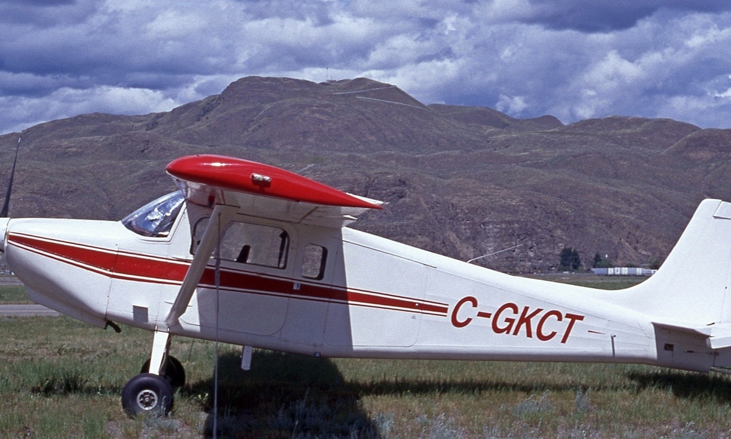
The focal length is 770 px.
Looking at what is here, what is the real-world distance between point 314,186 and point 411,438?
104 inches

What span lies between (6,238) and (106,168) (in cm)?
6867

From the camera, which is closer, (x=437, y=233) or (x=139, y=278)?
(x=139, y=278)

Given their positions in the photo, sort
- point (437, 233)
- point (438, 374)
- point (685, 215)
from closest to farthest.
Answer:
point (438, 374) → point (437, 233) → point (685, 215)

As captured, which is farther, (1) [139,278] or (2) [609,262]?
(2) [609,262]

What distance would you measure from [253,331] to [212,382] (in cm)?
171

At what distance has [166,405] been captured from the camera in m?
7.80

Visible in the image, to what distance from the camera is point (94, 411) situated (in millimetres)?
7753

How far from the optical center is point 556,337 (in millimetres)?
8705

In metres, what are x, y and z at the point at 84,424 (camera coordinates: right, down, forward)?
(-2.58, 1.88, 7.19)

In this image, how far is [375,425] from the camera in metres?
7.63

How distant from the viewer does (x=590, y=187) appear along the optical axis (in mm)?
73254

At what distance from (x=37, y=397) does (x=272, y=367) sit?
10.7 feet

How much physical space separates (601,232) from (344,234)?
59550 mm

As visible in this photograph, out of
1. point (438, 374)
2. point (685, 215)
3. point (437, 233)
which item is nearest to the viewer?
point (438, 374)

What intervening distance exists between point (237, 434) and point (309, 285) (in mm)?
1773

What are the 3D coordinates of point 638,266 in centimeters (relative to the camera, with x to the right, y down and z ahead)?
(2163, 374, 6034)

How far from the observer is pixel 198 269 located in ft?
25.0

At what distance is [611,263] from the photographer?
60.9 m

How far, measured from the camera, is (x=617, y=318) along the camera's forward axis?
28.9 ft

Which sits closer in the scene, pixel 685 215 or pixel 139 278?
pixel 139 278

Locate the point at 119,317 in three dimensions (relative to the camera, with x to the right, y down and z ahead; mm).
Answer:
(-2607, 1040, 8274)

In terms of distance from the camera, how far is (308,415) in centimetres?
799
